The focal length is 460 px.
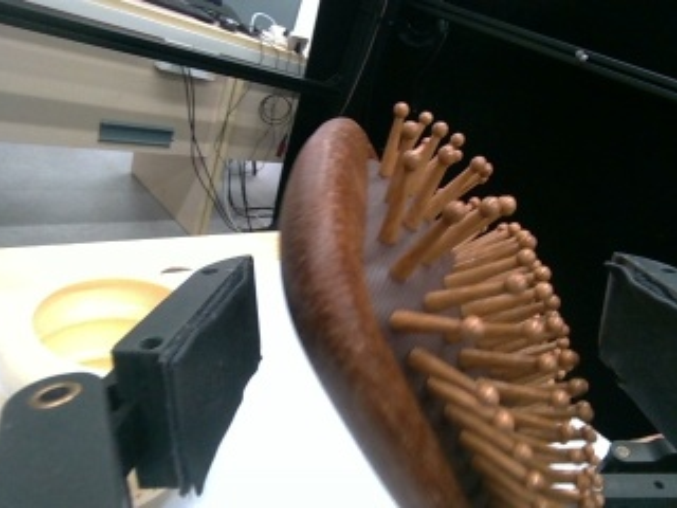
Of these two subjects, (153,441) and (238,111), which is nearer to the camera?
(153,441)

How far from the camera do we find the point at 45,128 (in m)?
1.300

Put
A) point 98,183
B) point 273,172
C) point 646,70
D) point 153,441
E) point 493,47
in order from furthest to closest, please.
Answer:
1. point 273,172
2. point 98,183
3. point 493,47
4. point 646,70
5. point 153,441

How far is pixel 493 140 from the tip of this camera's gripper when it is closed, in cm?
128.7

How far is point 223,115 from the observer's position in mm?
1562

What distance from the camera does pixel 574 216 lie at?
44.23 inches

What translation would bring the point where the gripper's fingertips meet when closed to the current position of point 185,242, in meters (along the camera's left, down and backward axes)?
(0.197, -0.020, -0.438)

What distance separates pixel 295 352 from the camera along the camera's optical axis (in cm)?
41.9

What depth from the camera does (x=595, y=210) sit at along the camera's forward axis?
1083 millimetres

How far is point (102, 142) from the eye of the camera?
140.8 centimetres

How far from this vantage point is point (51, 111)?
1.282 m

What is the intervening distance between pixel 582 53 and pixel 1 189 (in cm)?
183.1

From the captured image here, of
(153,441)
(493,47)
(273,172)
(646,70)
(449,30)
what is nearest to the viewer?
(153,441)

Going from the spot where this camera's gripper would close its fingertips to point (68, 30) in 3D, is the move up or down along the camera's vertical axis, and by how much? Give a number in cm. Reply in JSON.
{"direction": "up", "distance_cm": 43.6}

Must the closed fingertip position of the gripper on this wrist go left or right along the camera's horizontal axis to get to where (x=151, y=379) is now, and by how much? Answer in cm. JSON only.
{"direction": "left", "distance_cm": 4.7}

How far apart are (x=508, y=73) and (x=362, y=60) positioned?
42.9cm

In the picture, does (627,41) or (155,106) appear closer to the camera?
(627,41)

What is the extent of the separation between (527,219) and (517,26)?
0.498 m

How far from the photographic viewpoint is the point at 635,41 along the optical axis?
38.19 inches

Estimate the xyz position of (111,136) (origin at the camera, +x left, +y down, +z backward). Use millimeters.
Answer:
(666, -347, -1409)

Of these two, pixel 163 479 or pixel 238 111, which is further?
pixel 238 111

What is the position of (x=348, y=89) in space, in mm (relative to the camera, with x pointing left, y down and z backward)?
(-32, -503, -1403)

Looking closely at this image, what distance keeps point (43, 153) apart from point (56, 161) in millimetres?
88

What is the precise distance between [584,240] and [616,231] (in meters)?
0.078

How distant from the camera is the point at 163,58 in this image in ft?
3.440

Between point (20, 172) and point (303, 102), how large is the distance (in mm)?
1131

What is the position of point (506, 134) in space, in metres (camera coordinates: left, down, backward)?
(-0.473, -0.336, -1.244)
